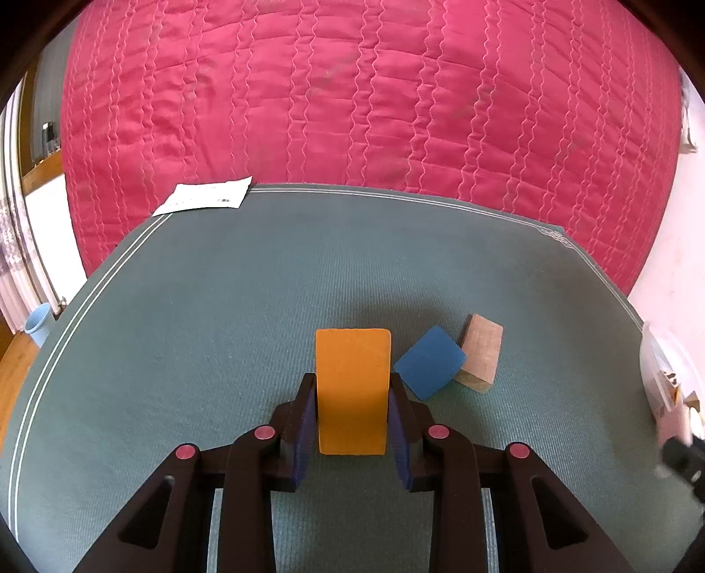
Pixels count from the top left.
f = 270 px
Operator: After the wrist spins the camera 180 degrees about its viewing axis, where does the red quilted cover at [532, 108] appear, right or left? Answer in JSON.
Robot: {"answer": "left"}
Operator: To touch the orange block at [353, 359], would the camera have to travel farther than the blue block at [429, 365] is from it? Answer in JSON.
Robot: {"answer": "no"}
